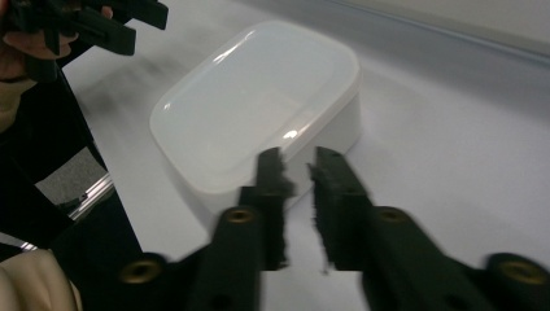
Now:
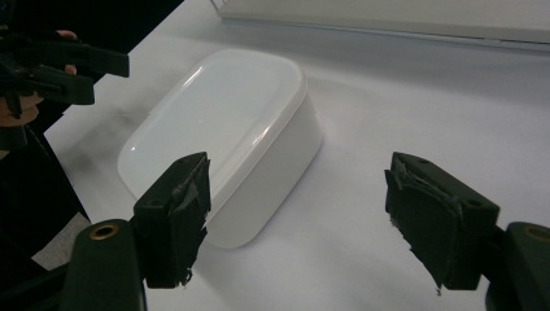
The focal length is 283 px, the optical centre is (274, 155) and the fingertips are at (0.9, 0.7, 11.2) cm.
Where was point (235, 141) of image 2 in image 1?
[279, 123]
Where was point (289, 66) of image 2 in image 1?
[348, 56]
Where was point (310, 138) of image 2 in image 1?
[351, 129]
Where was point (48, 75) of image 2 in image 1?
[93, 19]
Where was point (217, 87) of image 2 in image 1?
[263, 61]
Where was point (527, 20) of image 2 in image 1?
out of view
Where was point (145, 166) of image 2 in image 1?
[181, 125]
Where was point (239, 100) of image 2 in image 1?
[286, 80]
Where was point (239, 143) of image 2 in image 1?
[283, 125]
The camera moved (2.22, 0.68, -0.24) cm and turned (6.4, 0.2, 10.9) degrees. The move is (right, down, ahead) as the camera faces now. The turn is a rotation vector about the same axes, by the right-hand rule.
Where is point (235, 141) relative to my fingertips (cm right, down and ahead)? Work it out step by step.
Match in image 1: (279, 123)
Lens distortion: small
With the camera's turn undone = (279, 123) rotated by (-6.4, -0.2, -10.9) degrees = (275, 154)
Disparity in x = 275 - 235 = 40 px
Pixels from centre = 275 - 274 = 1 px
Depth = (focal length · move right - pixels from centre · move ahead) / disparity = (283 · 2.22 - 1 · (-0.24)) / 40 = (628.26 - (-0.24)) / 40 = 628.5 / 40 = 15.7 cm
Right of the camera = (x - centre x) · depth / focal length = (235 - 274) · 15.7 / 283 = -2.2 cm
Down from the camera = (y - centre y) · depth / focal length = (141 - 155) · 15.7 / 283 = -0.8 cm
From the fingertips = (right, down, depth) - fingertips = (-2.2, -0.8, 15.7) - (0.9, 0.7, 11.2) = (-3.1, -1.5, 4.5) cm
Between the fingers? no
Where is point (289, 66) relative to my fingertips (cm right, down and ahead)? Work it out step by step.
Match in image 1: (348, 56)
Lens distortion: small
With the camera's turn undone = (348, 56) rotated by (-6.4, -0.2, -10.9) degrees = (328, 79)
Disparity in x = 328 - 289 = 39 px
Pixels from centre = 328 - 274 = 54 px
Depth = (focal length · move right - pixels from centre · move ahead) / disparity = (283 · 2.22 - 54 · (-0.24)) / 39 = (628.26 - (-12.96)) / 39 = 641.22 / 39 = 16.4 cm
Right of the camera = (x - centre x) · depth / focal length = (289 - 274) · 16.4 / 283 = 0.9 cm
Down from the camera = (y - centre y) · depth / focal length = (66 - 155) · 16.4 / 283 = -5.2 cm
From the fingertips = (right, down, depth) - fingertips = (0.9, -5.2, 16.4) - (0.9, 0.7, 11.2) = (0.0, -5.9, 5.2) cm
Between the fingers? no
